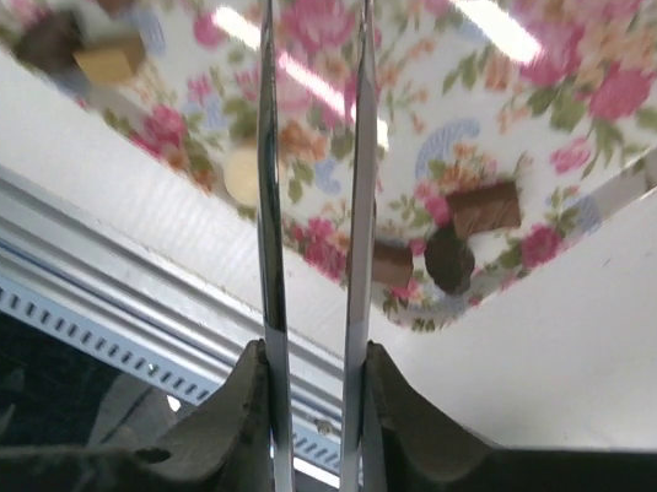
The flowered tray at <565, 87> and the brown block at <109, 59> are twenty centimetres apart.
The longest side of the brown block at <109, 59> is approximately three centimetres.
